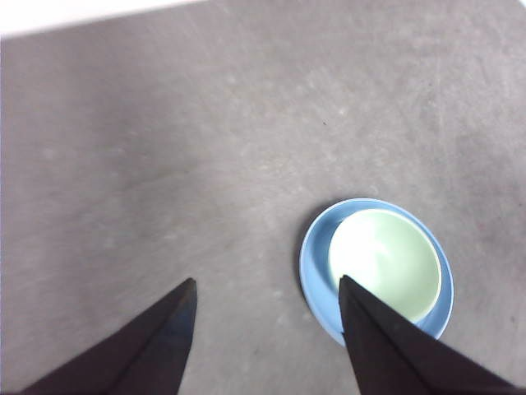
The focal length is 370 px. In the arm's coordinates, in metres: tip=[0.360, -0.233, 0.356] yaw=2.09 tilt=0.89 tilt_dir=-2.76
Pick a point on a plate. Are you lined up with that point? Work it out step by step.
Plate: pixel (317, 261)
Going straight down, the gripper lands at: (221, 374)
Gap right in the image ≈ 0.112 m
Gap up in the image ≈ 0.128 m
Image right, in the arm's axes = (cos(yaw), sin(yaw)) = (cos(2.09), sin(2.09)) = (-0.496, 0.868)
Image up, in the arm's axes = (-sin(yaw), cos(yaw)) = (-0.868, -0.496)
Move = gap right * image right + gap up * image up = 0.112 * (-0.496, 0.868) + 0.128 * (-0.868, -0.496) = (-0.167, 0.034) m
New position = tip + move = (0.360, -0.233) + (-0.167, 0.034) = (0.193, -0.199) m
Distance to move = sqrt((-0.167)^2 + 0.034^2) = 0.170 m
Lined up (within 0.02 m)? 0.170 >= 0.02, so no
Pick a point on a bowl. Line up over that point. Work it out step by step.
Bowl: pixel (385, 262)
Going straight down, the gripper lands at: (221, 374)
Gap right in the image ≈ 0.206 m
Gap up in the image ≈ 0.133 m
Image right, in the arm's axes = (cos(yaw), sin(yaw)) = (cos(2.09), sin(2.09)) = (-0.496, 0.868)
Image up, in the arm's axes = (-sin(yaw), cos(yaw)) = (-0.868, -0.496)
Move = gap right * image right + gap up * image up = 0.206 * (-0.496, 0.868) + 0.133 * (-0.868, -0.496) = (-0.218, 0.113) m
New position = tip + move = (0.360, -0.233) + (-0.218, 0.113) = (0.142, -0.120) m
Distance to move = sqrt((-0.218)^2 + 0.113^2) = 0.246 m
Lined up before moving (within 0.02 m)? 0.246 >= 0.02, so no
